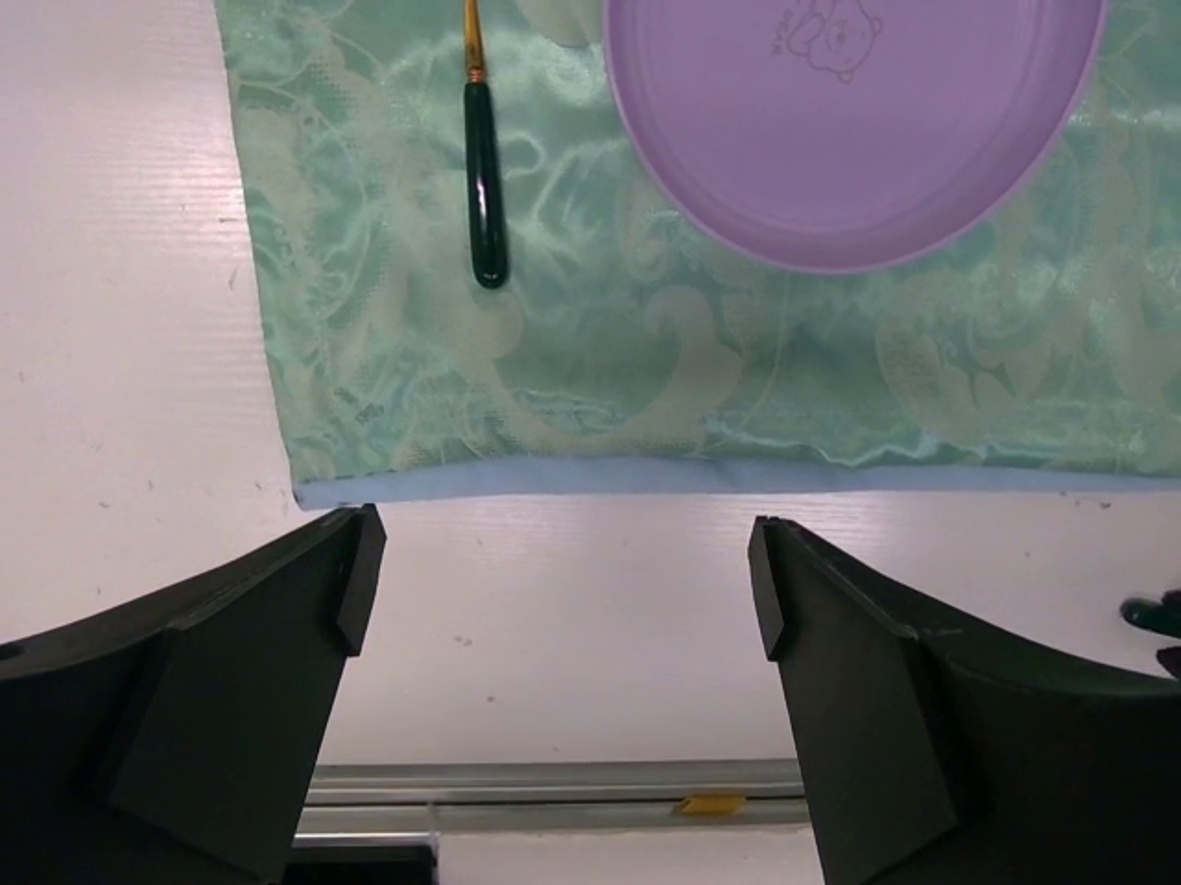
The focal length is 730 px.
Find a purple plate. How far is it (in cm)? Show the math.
Position in the image: (835, 137)
Opposite edges: (633, 136), (1056, 136)
Span in pixels = 1056 − 633 = 423 px
True span ≈ 17.7 cm
Depth = focal length × true span / span in pixels = 730 × 17.7 / 423 = 30.5 cm
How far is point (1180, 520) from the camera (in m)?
0.391
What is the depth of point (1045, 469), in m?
0.361
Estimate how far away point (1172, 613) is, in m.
0.404
